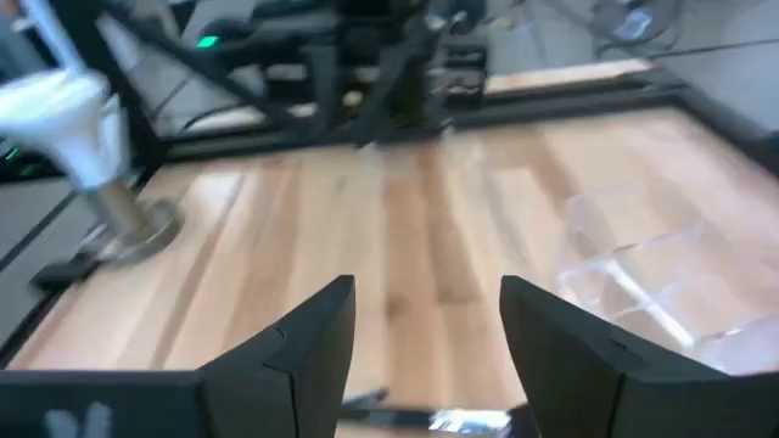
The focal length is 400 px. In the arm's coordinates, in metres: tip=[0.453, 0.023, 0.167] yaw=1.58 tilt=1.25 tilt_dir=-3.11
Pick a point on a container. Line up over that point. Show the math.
Container: pixel (657, 286)
Where the gripper would land: below the image
Gap right in the image: about 0.189 m
Gap up in the image: about 0.136 m
Image right, in the arm's axes = (cos(yaw), sin(yaw)) = (cos(1.58), sin(1.58)) = (-0.009, 1.000)
Image up, in the arm's axes = (-sin(yaw), cos(yaw)) = (-1.000, -0.009)
Move = gap right * image right + gap up * image up = 0.189 * (-0.009, 1.000) + 0.136 * (-1.000, -0.009) = (-0.138, 0.188) m
Target = tip + move = (0.453, 0.023) + (-0.138, 0.188) = (0.315, 0.211) m
Distance to move = sqrt((-0.138)^2 + 0.188^2) = 0.233 m
Lined up before moving (within 0.02 m)? 0.233 >= 0.02, so no
